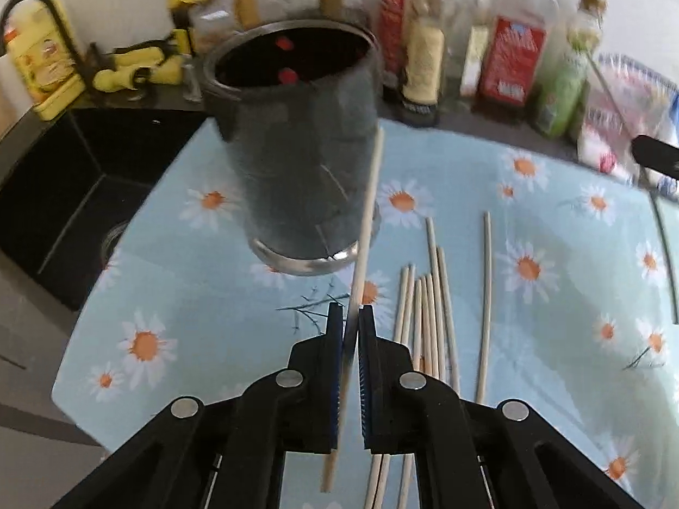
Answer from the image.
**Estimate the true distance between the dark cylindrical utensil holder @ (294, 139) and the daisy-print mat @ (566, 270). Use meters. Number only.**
0.271

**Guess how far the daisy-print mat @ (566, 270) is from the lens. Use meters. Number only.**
0.269

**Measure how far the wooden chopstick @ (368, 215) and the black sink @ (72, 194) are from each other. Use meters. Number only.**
0.709

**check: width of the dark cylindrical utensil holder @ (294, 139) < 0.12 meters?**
Yes.

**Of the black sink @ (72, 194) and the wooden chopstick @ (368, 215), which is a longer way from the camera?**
black sink

